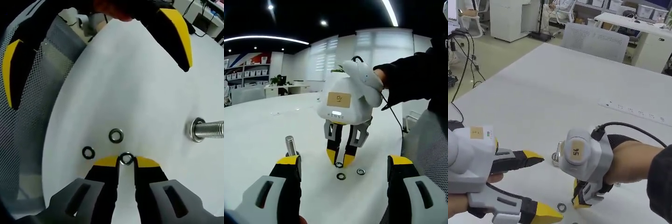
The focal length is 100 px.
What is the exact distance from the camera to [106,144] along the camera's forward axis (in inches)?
5.02

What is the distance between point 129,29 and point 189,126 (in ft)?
0.740

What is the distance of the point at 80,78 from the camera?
15.1cm

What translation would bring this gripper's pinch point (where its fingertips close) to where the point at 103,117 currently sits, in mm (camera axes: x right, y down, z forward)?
(-29, -57, 11)

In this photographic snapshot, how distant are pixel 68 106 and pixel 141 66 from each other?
13.1 cm

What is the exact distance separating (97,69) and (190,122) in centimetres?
17.0

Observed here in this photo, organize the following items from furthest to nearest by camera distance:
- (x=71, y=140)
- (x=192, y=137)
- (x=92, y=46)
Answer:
1. (x=92, y=46)
2. (x=71, y=140)
3. (x=192, y=137)

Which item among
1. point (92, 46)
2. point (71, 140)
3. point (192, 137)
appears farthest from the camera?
point (92, 46)

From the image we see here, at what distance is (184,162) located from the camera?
0.107 meters

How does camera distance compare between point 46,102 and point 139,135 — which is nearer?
point 139,135

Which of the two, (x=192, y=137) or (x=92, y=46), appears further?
(x=92, y=46)

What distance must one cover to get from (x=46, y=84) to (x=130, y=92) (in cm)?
14.6

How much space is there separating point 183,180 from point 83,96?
0.691ft

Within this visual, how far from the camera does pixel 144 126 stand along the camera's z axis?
0.410 ft

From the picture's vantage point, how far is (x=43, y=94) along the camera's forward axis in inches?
5.69

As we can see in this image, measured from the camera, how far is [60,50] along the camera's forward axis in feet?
0.470

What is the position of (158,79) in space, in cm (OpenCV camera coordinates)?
(7.0, -5.0, 13.4)

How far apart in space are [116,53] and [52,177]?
0.252 metres

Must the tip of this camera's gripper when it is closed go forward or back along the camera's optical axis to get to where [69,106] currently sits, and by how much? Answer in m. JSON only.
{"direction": "forward", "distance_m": 0.022}

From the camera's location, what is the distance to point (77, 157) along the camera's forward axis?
0.425 ft

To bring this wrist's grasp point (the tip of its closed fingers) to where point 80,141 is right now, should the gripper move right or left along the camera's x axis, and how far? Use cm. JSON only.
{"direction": "left", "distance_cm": 6.2}

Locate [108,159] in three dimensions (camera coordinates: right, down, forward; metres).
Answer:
(-0.005, 0.050, 0.095)

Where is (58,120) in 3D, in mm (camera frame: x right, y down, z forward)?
(-88, 13, 144)

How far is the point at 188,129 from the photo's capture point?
0.376 ft

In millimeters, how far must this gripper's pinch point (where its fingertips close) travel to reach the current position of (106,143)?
34

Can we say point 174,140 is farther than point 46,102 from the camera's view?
No
